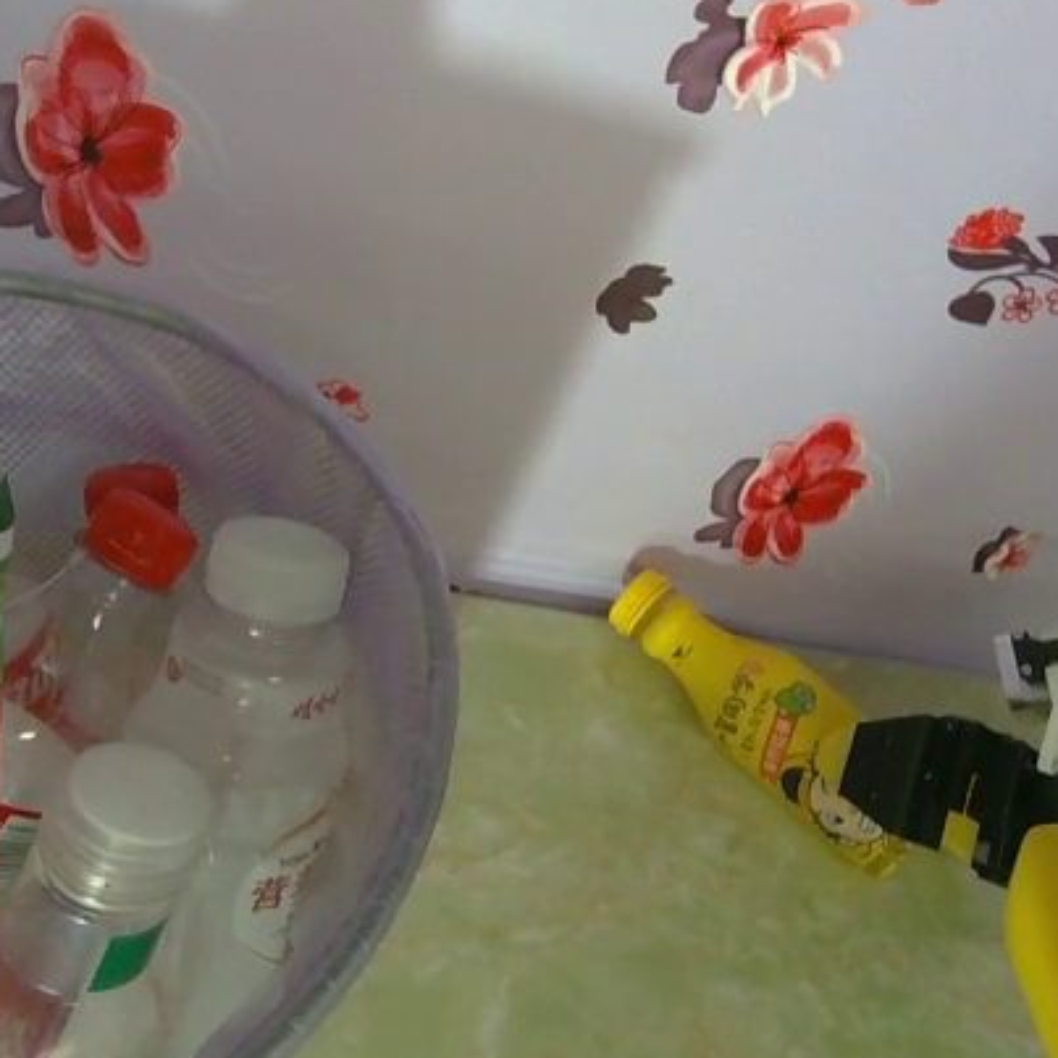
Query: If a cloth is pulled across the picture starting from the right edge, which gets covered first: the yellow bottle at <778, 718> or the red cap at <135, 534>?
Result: the yellow bottle
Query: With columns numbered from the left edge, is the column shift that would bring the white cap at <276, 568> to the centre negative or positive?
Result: positive
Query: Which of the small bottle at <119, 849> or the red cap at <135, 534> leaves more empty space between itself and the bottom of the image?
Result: the red cap
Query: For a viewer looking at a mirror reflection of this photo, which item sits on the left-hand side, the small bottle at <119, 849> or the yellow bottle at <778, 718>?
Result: the yellow bottle
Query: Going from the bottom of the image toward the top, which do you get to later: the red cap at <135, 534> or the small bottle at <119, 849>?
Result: the red cap
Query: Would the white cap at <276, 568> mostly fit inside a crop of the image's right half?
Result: no
